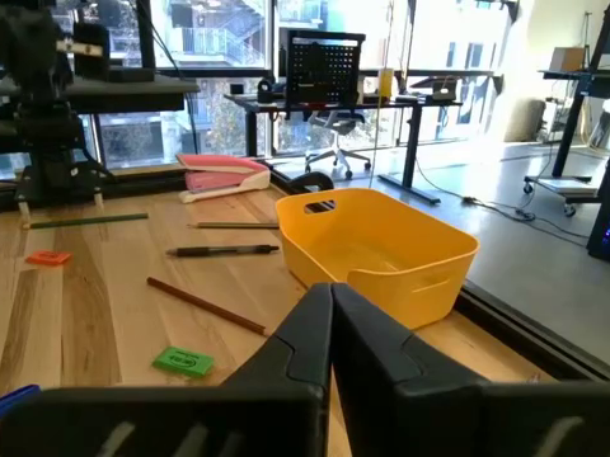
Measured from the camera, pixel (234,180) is 0.73 meters away.
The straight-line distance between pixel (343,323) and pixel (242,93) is 3.14 meters.
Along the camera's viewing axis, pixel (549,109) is 5.01 meters out.
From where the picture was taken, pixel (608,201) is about 2.43 meters away.
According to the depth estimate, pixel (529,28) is 4.54 meters from the camera.
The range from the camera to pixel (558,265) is 2.40 meters.
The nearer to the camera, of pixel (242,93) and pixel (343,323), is pixel (343,323).
